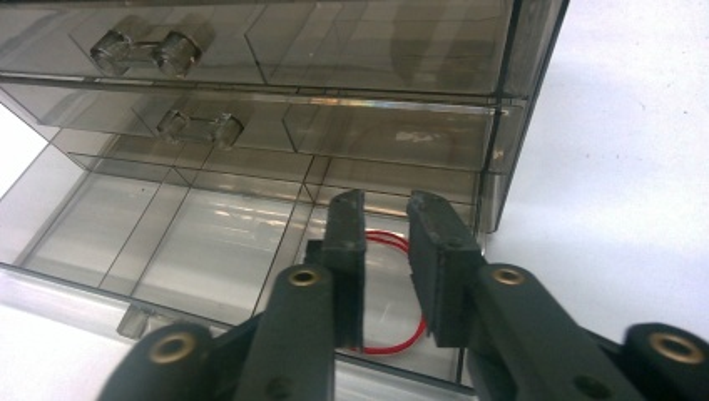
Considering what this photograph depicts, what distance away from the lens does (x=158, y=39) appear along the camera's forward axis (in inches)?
4.60

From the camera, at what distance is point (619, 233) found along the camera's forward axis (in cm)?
14.7

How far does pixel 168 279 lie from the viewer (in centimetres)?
16.8

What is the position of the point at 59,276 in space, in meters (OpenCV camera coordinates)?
(-0.147, 0.038, 0.180)

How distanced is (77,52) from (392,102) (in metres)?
0.118

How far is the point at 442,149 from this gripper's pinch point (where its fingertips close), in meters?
0.034

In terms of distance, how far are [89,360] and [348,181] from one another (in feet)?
0.448

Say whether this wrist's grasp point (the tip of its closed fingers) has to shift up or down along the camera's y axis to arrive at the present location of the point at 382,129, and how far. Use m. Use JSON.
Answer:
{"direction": "up", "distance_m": 0.030}

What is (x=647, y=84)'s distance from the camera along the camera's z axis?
18.8 centimetres

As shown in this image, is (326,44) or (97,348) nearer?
(326,44)

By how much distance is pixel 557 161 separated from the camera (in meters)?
0.171

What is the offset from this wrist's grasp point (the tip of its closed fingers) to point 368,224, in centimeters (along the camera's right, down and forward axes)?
(-0.2, 0.5, 5.5)

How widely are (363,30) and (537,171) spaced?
4.54 inches

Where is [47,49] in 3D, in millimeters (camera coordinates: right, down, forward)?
(-115, -57, 136)

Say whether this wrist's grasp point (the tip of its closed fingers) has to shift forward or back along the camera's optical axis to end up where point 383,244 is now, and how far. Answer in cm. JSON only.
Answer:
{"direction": "forward", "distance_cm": 4.8}

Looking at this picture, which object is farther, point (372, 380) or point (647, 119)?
point (647, 119)

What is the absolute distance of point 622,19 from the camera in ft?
0.722

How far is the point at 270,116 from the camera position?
13.2cm

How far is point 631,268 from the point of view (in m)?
0.138

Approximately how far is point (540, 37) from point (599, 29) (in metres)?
0.184

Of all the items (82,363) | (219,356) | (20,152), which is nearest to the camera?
(219,356)

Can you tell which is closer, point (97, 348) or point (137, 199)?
point (97, 348)

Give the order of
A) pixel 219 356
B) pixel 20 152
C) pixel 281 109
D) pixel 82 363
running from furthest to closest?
1. pixel 20 152
2. pixel 82 363
3. pixel 281 109
4. pixel 219 356

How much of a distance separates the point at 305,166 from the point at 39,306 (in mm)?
143

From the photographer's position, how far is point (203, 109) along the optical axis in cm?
13.9

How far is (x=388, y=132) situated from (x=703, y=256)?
0.128 m

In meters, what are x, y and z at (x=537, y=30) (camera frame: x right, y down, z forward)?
(0.042, -0.039, 0.083)
